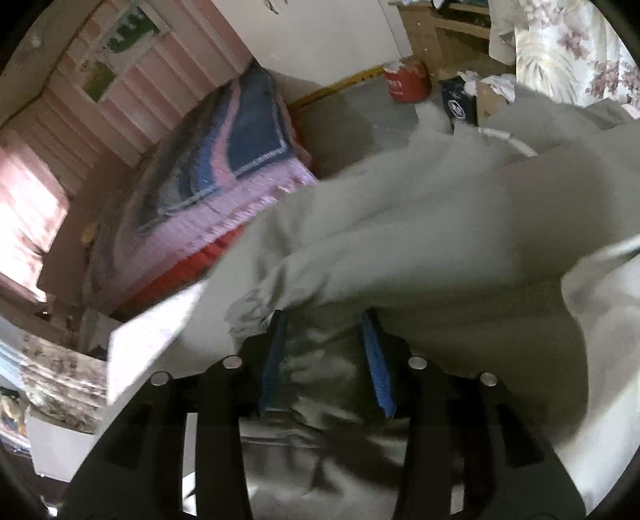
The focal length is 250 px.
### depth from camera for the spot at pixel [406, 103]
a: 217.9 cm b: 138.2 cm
b

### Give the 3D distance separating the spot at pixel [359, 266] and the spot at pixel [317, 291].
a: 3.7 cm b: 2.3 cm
b

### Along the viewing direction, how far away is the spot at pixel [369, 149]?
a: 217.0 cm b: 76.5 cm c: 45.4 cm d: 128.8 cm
d

